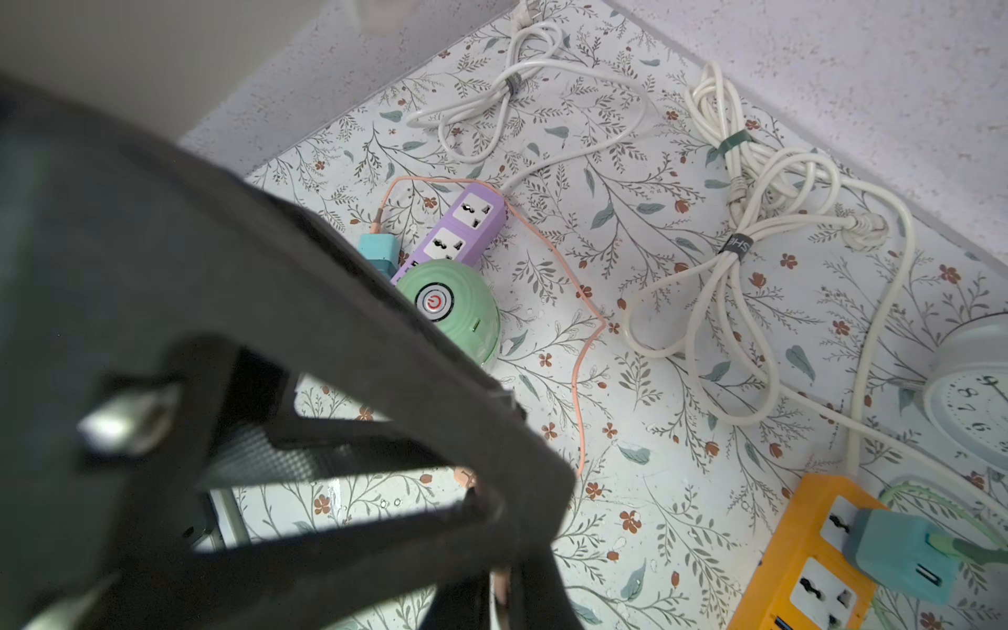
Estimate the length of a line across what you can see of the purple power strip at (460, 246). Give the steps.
Actual size: about 5.9 cm
Opposite edges: (434, 225), (478, 261)
Size in pixels = sqrt((478 - 434)^2 + (261 - 225)^2) = 57 px
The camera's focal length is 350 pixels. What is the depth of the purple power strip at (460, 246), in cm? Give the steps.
Distance from the camera = focal length * actual size / size in pixels = 350 * 5.9 / 57 = 36.2 cm
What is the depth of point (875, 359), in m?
0.327
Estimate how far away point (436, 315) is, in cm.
25.5
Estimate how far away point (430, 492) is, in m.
0.318
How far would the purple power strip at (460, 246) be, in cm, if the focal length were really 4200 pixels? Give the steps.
Distance from the camera = focal length * actual size / size in pixels = 4200 * 5.9 / 57 = 434.7 cm
